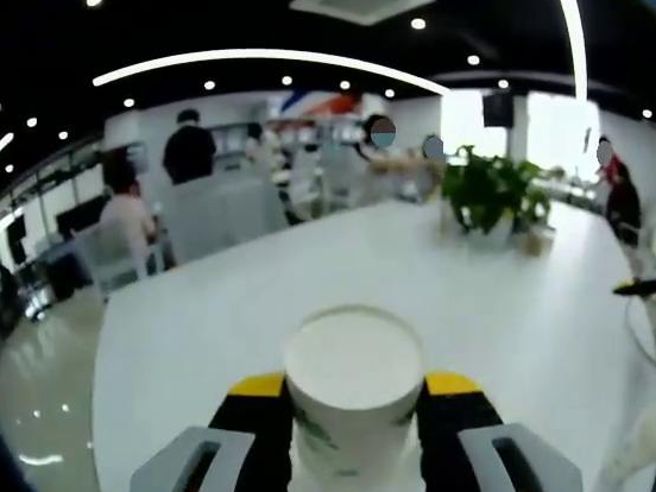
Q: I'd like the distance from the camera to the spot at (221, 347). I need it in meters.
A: 0.392 metres
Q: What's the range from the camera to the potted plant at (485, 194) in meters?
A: 0.579 metres
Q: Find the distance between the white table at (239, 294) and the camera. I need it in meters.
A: 0.554 metres
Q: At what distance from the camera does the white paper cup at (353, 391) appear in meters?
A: 0.072 metres
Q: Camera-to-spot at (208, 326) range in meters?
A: 0.449 metres
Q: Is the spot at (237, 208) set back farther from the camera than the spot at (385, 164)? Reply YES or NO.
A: NO
